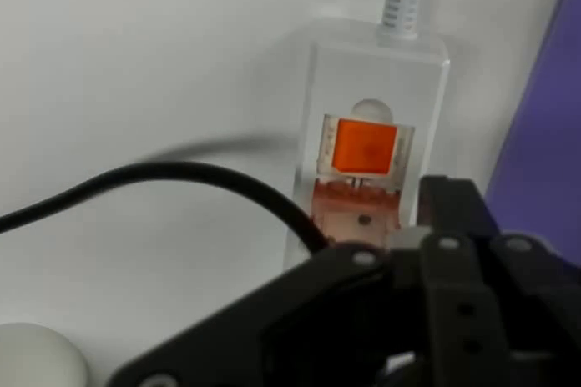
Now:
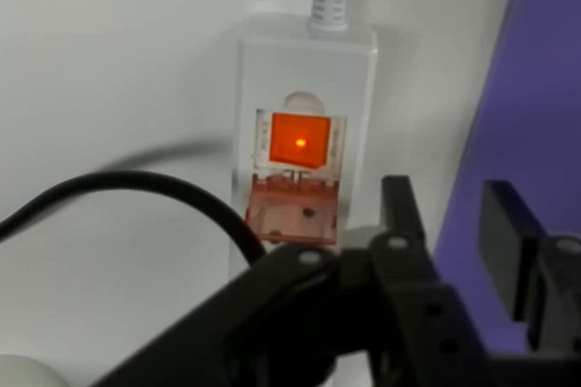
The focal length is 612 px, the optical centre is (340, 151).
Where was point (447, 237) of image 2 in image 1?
hidden
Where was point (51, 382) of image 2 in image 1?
[68, 352]
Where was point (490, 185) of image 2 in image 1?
moved
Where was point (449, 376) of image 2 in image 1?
on the gripper
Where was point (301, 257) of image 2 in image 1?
on the gripper
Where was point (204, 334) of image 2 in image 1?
on the gripper
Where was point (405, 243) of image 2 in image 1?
on the gripper
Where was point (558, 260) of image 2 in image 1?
on the gripper
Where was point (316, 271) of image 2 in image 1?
on the gripper
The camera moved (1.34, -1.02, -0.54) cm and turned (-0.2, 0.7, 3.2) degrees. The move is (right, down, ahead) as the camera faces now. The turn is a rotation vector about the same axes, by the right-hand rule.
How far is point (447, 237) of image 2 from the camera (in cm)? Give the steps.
In image 1: hidden, so can't triangulate
Estimated depth ~ 28.8 cm
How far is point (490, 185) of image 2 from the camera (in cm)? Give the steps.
In image 1: it moved, so can't triangulate
Estimated depth ~ 16.5 cm
